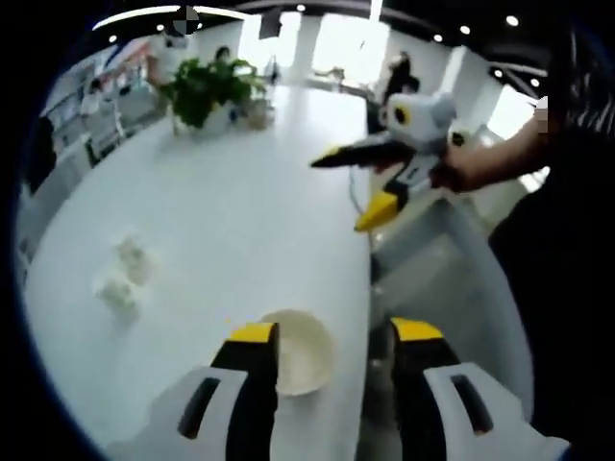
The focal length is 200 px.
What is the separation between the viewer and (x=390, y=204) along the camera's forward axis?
0.184 meters

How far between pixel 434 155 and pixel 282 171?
361 millimetres

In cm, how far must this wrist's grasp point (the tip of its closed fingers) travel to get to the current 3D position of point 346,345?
14.9

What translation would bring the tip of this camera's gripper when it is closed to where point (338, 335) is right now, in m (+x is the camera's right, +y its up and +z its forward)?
(0.015, -0.080, 0.123)

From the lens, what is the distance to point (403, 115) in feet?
0.667

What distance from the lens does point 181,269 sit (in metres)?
0.260

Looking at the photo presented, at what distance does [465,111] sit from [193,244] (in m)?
4.782

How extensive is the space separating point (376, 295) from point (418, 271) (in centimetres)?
7.4

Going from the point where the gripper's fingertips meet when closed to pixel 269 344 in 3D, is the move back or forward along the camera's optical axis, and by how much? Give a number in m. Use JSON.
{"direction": "back", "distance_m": 0.039}

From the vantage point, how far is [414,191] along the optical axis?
0.190 meters

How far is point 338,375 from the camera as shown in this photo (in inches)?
8.30

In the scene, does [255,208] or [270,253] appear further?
[255,208]

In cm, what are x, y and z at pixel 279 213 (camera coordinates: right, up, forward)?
(-9.4, 4.3, 37.5)

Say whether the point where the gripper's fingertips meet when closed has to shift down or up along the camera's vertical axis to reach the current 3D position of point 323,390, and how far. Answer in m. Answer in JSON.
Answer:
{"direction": "down", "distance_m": 0.134}

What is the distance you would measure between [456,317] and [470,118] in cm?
455.2

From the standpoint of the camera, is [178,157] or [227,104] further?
[227,104]

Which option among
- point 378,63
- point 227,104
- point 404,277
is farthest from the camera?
point 378,63

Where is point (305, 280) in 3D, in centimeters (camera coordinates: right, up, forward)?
(-3.6, -6.5, 29.5)

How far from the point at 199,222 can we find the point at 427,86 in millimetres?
5152

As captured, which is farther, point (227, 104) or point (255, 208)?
point (227, 104)

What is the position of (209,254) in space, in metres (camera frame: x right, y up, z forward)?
(-0.194, -0.030, 0.289)

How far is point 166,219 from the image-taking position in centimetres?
31.5

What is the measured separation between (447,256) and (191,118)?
2.523ft

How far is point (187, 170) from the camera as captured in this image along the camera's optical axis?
0.428 meters

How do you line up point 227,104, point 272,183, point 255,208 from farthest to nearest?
point 227,104
point 272,183
point 255,208

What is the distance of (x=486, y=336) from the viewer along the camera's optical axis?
156 mm

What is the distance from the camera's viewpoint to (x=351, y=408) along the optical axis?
0.182 meters
